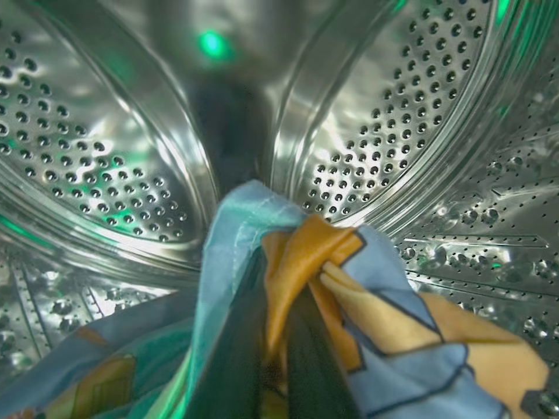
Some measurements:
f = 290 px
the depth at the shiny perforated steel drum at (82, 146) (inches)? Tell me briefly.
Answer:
Maybe 10.2 in.
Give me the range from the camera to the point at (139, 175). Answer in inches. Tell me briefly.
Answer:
That's 11.2 in.
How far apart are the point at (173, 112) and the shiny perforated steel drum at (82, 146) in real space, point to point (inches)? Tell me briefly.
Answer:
3.9 in
